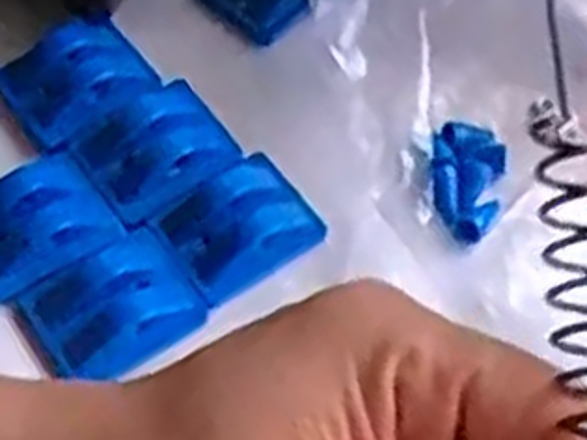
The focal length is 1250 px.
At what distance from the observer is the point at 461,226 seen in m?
0.383

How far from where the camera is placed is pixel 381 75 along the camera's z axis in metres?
0.380

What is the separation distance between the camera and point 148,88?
1.241 feet

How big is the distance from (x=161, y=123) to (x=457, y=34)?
0.096 metres

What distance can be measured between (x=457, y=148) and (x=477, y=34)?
36mm

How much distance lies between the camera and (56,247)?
35.0 cm

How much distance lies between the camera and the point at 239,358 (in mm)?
250

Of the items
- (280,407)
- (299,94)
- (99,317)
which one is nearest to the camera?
(280,407)

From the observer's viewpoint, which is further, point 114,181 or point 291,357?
point 114,181

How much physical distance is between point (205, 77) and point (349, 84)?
5.1 cm

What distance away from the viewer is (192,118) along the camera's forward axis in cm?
37.9

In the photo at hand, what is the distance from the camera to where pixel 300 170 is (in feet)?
1.303

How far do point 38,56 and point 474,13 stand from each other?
0.136m

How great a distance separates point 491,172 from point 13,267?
0.150m

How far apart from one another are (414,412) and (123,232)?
0.134 meters

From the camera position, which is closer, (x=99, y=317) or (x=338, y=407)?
(x=338, y=407)

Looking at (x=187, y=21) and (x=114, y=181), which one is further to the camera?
(x=187, y=21)

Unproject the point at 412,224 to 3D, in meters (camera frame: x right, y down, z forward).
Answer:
(0.035, 0.001, 0.379)

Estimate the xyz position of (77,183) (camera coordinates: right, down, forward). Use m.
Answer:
(-0.062, -0.010, 0.355)

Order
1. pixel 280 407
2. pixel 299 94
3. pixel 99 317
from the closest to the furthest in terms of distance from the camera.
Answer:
pixel 280 407 < pixel 99 317 < pixel 299 94

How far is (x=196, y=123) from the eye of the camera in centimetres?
37.7

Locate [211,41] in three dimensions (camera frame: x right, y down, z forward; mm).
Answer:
(-27, -59, 411)

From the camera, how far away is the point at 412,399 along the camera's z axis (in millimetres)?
246
